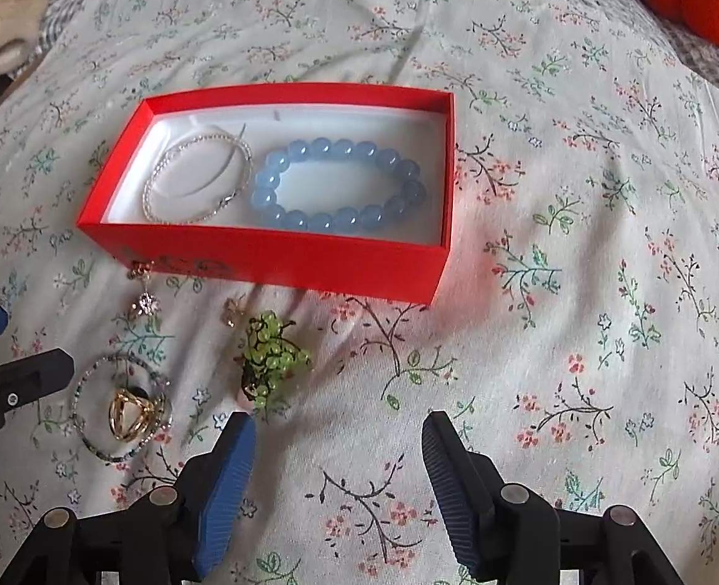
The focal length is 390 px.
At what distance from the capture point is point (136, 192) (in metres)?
0.185

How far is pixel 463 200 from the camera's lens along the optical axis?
21.4 cm

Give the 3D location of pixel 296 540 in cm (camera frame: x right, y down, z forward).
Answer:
(-2.6, 10.6, 13.9)

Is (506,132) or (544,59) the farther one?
(544,59)

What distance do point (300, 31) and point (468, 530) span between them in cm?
41.0

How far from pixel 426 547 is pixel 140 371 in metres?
0.170

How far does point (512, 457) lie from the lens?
0.160 meters

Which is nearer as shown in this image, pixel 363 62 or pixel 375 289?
pixel 375 289

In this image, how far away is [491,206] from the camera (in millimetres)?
212

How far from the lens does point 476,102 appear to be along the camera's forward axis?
0.242 metres

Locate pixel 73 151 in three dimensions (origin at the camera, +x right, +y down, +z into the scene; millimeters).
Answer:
(-240, -127, 244)

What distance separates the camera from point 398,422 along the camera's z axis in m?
0.164

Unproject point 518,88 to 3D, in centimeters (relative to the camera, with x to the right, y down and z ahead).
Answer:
(13.3, -17.1, 26.7)

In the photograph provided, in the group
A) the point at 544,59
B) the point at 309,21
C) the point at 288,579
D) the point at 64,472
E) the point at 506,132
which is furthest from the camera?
the point at 309,21

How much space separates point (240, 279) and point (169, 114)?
11.7 centimetres

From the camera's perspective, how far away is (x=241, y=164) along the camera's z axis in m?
0.186

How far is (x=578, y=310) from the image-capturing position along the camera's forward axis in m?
0.181

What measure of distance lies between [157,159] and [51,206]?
12.1cm

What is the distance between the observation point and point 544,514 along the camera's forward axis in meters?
0.064

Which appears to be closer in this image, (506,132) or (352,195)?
(352,195)

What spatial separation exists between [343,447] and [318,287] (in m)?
0.079

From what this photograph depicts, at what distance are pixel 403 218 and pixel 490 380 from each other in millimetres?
84

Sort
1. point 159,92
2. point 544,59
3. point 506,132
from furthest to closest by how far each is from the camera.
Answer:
point 544,59 > point 159,92 > point 506,132
